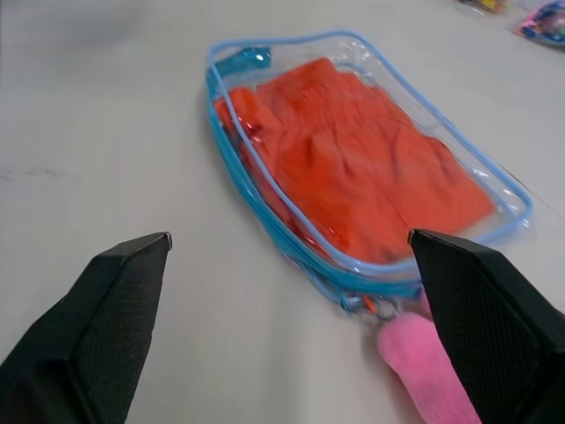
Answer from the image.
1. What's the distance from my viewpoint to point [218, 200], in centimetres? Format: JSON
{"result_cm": 25.8}
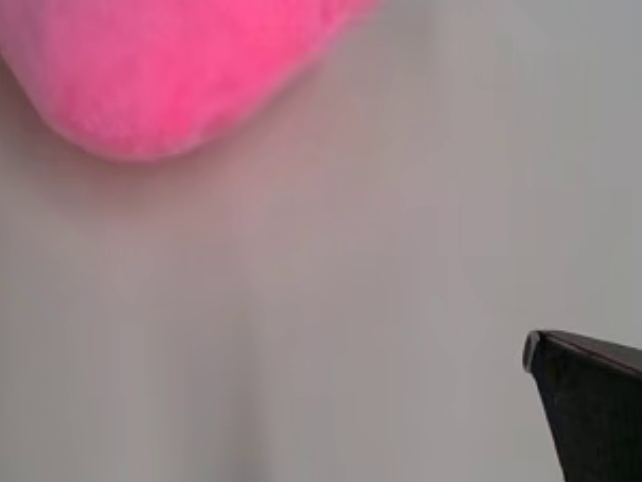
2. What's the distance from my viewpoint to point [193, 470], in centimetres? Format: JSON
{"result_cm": 17.2}
